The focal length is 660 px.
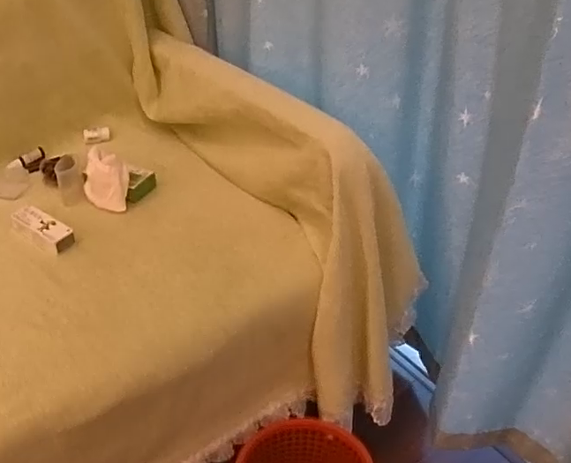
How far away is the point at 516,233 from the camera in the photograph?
0.591 meters

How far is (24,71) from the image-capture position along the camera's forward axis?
2.946ft

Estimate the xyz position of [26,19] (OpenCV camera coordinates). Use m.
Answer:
(-0.361, -0.325, 0.867)

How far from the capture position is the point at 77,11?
90.9 centimetres

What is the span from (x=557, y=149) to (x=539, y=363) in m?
0.262

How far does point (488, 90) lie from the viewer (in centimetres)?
59.7

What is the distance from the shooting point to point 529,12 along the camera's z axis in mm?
527

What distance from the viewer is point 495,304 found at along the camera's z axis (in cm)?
64.3

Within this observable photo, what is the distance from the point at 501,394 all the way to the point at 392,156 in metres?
0.294

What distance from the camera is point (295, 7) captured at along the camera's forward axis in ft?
2.463

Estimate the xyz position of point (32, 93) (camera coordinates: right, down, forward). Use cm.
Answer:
(-36.6, -22.3, 91.7)

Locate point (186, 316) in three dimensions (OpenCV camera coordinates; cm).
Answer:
(-10.2, 8.6, 67.2)

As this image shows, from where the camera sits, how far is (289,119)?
729 mm

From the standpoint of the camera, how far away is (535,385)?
2.248 feet
